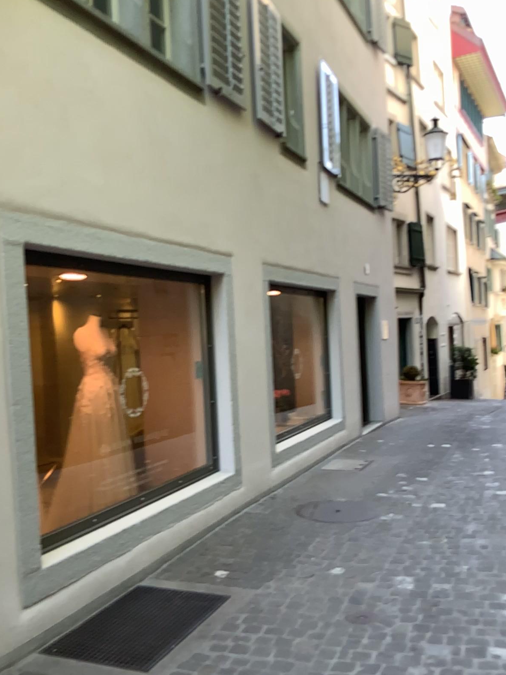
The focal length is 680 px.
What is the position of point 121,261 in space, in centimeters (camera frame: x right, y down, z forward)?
(-84, -49, 437)

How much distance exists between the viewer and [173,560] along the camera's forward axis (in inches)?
179

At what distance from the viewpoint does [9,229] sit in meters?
3.43

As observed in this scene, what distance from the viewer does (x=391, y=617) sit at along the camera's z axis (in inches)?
137

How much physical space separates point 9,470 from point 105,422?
116cm

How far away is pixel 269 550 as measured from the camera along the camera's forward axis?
4.65 meters

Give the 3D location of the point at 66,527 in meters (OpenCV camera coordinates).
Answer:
(-1.11, 1.13, 4.05)

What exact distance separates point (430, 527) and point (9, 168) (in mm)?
3679

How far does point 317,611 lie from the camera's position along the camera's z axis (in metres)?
3.63

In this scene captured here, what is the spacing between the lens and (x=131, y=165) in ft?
14.7

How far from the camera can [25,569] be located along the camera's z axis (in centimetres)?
341

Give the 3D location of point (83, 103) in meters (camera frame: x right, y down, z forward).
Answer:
(-0.99, -1.37, 4.03)

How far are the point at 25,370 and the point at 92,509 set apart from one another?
3.94 ft

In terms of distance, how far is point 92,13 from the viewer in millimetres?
4124

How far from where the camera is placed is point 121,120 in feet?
14.4
